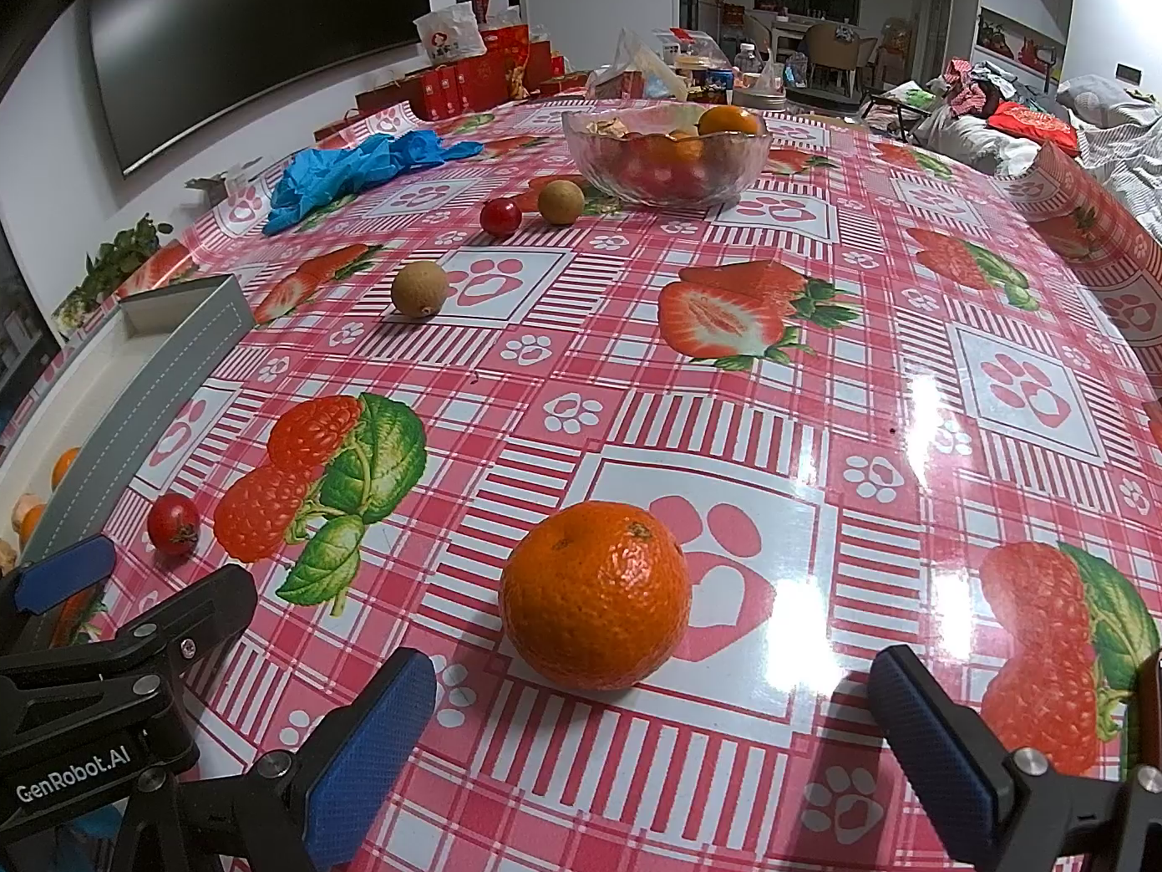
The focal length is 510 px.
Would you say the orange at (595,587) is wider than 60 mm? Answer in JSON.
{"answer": false}
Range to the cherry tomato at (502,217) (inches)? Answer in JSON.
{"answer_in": 9.1}
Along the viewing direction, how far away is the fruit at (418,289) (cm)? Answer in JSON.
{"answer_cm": 18.3}
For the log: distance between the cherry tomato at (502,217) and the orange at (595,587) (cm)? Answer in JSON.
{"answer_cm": 22.7}
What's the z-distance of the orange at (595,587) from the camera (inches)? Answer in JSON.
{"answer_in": 3.5}
